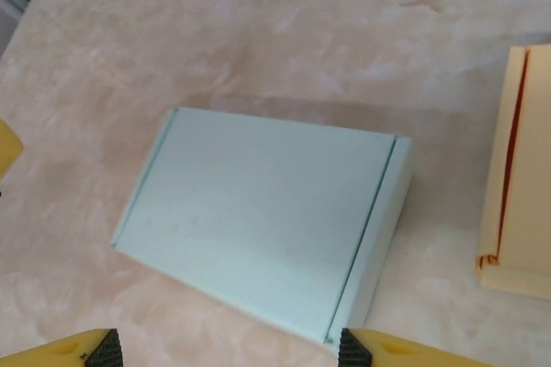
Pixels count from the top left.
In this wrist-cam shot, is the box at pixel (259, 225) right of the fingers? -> yep
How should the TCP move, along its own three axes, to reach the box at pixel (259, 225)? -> right by 1.6 cm, down by 2.8 cm, forward by 10.9 cm
